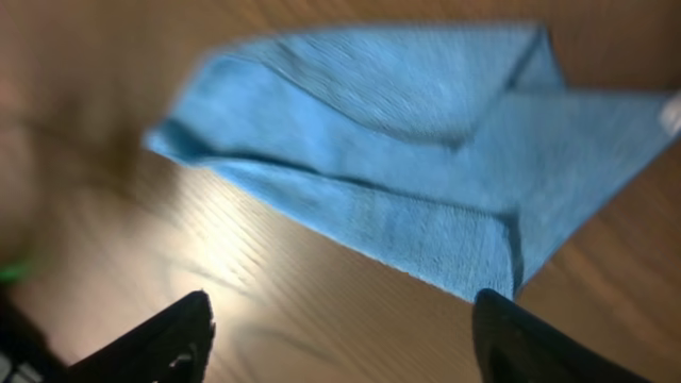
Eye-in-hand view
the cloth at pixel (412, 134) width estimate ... 190 mm
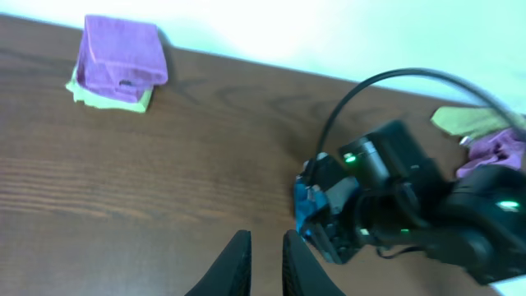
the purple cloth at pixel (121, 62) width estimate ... 146 mm
